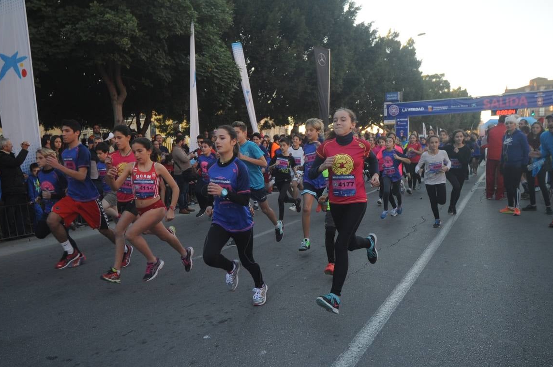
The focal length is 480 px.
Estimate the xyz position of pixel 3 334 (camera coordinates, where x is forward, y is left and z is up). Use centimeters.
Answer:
(421, 246, -136)

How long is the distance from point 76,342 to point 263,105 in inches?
1077

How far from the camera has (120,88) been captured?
64.7 ft

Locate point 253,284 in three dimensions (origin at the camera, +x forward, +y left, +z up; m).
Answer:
(5.52, 0.27, -1.17)

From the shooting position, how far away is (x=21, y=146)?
9.72 m

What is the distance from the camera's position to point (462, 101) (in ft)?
118

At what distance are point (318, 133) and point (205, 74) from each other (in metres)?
14.6

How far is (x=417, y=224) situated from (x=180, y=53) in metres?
14.7

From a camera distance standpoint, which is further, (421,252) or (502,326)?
(421,252)

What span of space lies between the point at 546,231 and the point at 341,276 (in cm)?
558

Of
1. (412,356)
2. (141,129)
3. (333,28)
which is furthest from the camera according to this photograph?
(333,28)

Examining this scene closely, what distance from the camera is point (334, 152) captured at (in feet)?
15.9

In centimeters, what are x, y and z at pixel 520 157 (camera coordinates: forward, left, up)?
(1035, -520, 55)

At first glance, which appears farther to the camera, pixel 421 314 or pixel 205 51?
pixel 205 51

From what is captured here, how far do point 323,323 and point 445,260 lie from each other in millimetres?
2925

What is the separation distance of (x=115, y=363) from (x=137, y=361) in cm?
16

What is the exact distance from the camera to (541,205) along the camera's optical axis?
11.5 m

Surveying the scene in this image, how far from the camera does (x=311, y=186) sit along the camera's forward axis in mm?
7233

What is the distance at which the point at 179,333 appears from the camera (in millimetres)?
4023

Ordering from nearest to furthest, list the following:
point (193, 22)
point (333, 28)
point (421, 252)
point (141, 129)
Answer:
point (421, 252) → point (193, 22) → point (141, 129) → point (333, 28)

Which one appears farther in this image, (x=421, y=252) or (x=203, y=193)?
(x=421, y=252)

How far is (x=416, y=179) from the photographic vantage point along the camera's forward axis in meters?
18.5

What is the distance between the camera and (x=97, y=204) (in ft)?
21.4
